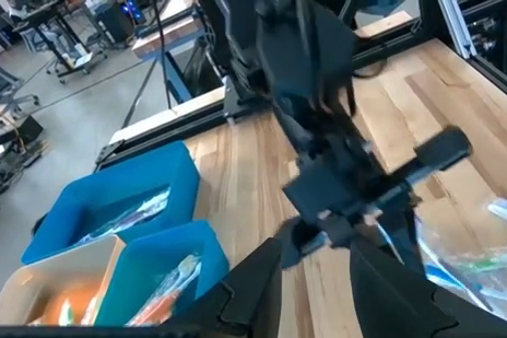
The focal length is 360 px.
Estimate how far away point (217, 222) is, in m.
0.517
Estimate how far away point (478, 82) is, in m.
0.514
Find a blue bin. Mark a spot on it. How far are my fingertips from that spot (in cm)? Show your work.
Where the fingertips would meet: pixel (316, 261), depth ≈ 11.0 cm
Blue bin: pixel (96, 198), depth ≈ 66.0 cm
Forward = object depth - fingertip depth = 66.0 - 11.0 = 55.0 cm
Right of the fingertips ≈ -36.1 cm
Down from the fingertips ≈ -2.1 cm
Total distance = √(forward² + right² + down²) = √(55.0² + (-36.1)² + (-2.1)²) = 65.8 cm
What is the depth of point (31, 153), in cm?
382.4
